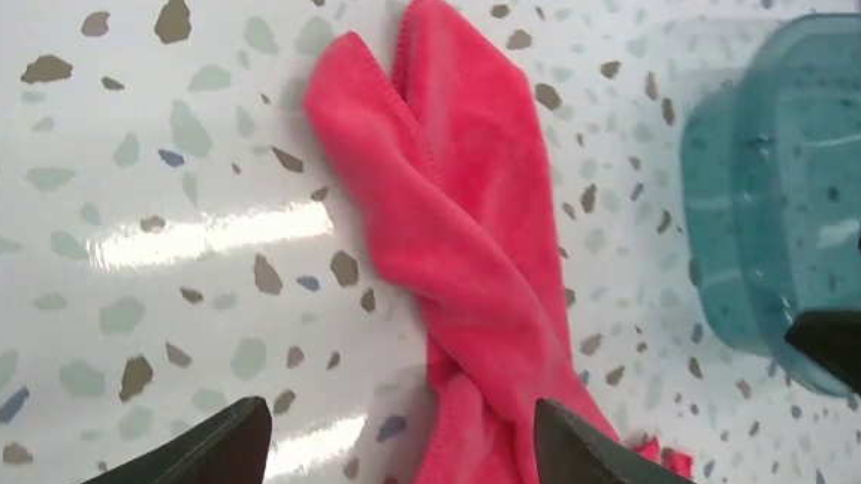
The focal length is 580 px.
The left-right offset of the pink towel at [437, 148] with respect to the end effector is 1.3 cm right.
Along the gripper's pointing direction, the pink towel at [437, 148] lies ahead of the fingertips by 19.2 cm.
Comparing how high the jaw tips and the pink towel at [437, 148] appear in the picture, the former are lower.
